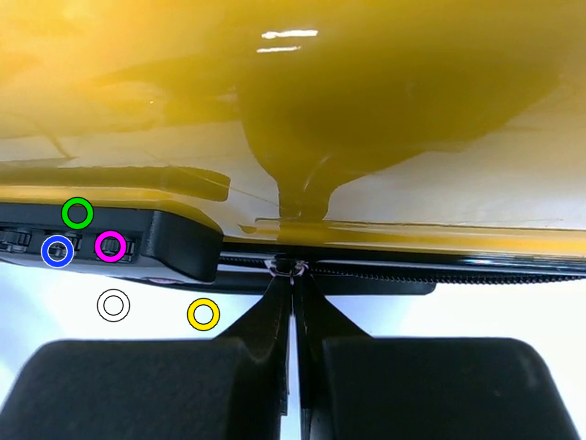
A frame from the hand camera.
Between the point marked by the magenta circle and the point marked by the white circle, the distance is 9.3 in.
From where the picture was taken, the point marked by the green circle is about 3.5 in away.
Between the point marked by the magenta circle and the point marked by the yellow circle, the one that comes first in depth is the point marked by the magenta circle.
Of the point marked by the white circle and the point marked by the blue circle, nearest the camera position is the point marked by the blue circle.
